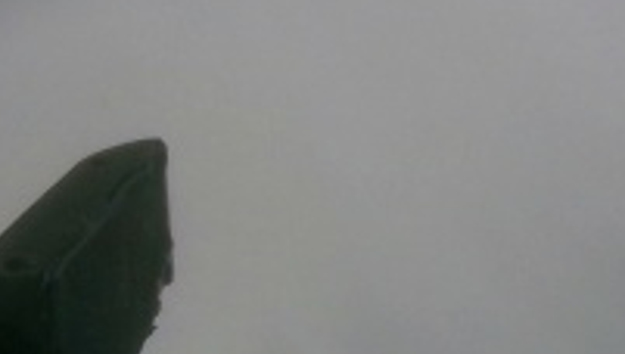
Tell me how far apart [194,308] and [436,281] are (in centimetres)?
7.6

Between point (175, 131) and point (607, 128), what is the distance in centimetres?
16.8

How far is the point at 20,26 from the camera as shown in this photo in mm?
311

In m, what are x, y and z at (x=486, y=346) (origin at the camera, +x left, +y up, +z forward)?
(-0.051, -0.049, 0.199)

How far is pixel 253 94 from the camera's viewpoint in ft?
0.910

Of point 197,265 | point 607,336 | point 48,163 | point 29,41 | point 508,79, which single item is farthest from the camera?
point 29,41

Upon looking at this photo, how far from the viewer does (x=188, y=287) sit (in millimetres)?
216

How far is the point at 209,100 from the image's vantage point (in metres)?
0.275

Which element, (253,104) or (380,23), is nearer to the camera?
(253,104)

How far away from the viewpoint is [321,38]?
301 mm

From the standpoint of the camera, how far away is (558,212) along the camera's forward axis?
231 millimetres

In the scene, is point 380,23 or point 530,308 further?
point 380,23

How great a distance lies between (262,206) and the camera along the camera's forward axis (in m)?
0.237

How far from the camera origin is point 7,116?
10.69 inches

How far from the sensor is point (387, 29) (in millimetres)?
305

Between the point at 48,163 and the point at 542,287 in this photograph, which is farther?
the point at 48,163

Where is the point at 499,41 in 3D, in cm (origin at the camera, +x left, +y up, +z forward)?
(-8.4, 6.1, 29.7)

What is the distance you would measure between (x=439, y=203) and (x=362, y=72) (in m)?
0.076

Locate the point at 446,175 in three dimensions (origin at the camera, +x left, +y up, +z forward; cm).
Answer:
(-4.9, 0.1, 24.5)

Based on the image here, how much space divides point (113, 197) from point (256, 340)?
133mm

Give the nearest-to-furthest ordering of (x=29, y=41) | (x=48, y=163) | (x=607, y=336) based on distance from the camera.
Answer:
(x=607, y=336), (x=48, y=163), (x=29, y=41)

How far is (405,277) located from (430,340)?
2.2cm

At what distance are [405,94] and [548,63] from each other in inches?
2.64
